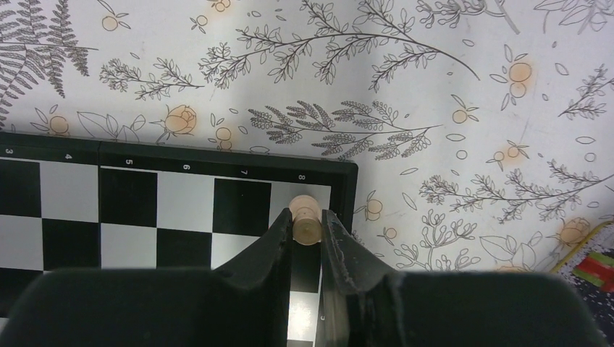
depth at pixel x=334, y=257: 0.09 m.
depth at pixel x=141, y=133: 0.18 m.
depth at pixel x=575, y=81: 0.18 m.
